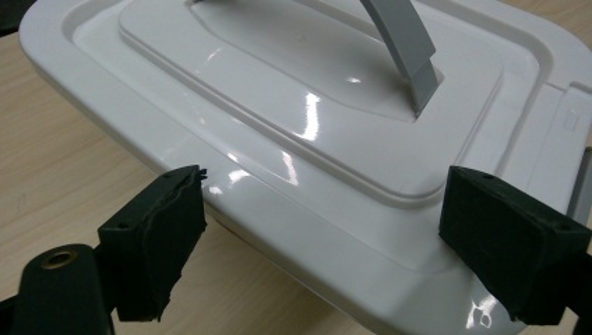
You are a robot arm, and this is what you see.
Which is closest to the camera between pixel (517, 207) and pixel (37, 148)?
Pixel (517, 207)
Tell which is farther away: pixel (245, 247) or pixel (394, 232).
Pixel (245, 247)
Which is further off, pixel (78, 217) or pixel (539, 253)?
Pixel (78, 217)
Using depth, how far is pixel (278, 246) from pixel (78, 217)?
Approximately 21.1 centimeters
